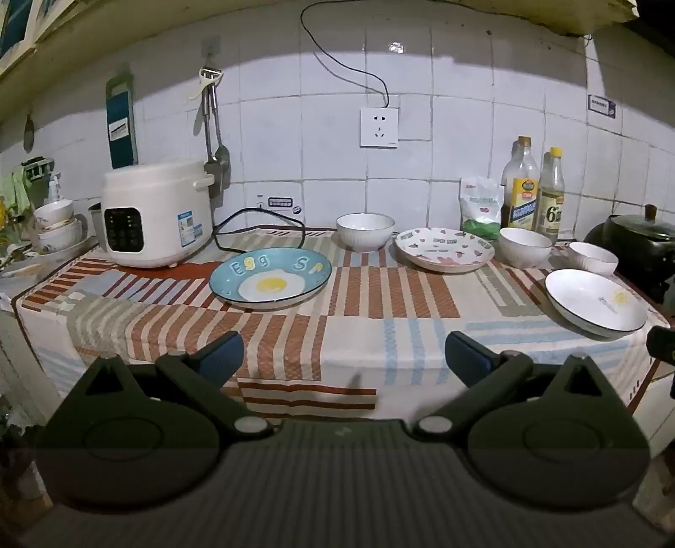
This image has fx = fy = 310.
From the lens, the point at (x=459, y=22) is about 0.54m away.
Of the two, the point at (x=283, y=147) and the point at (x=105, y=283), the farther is the point at (x=283, y=147).
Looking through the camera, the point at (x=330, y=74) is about 0.63m away.
